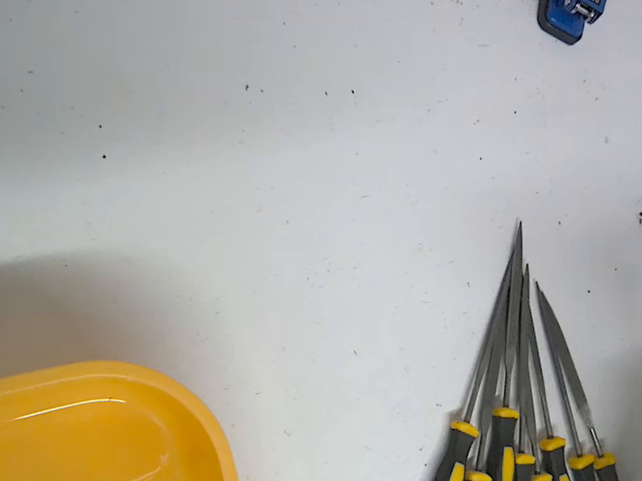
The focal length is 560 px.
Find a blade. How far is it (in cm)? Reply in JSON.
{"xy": [546, 312], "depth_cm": 38.9}
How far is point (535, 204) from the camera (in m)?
0.39
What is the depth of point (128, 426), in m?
0.27
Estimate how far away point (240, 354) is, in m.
0.30
